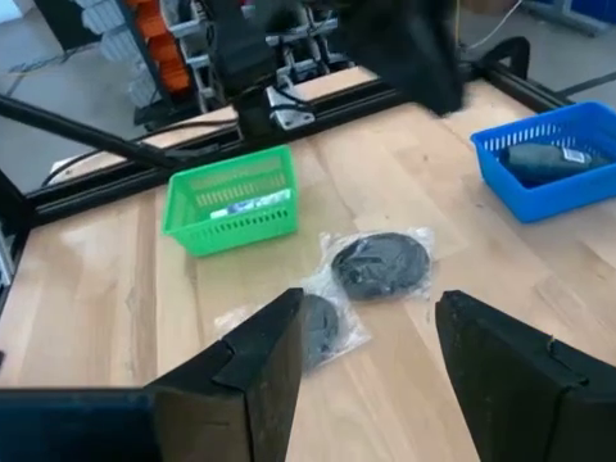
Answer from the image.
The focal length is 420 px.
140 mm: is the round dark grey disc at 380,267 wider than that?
no
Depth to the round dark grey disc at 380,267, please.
409 mm
